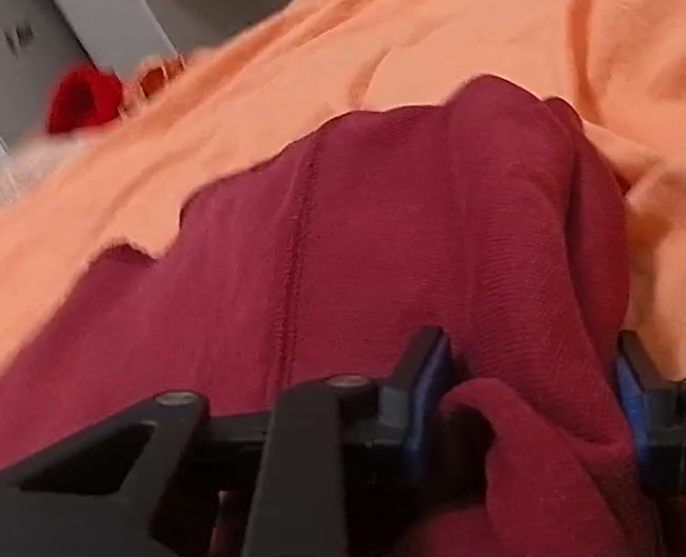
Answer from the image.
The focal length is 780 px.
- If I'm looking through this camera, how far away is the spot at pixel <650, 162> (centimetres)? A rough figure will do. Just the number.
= 22
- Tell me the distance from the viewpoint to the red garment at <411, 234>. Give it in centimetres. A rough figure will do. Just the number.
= 16
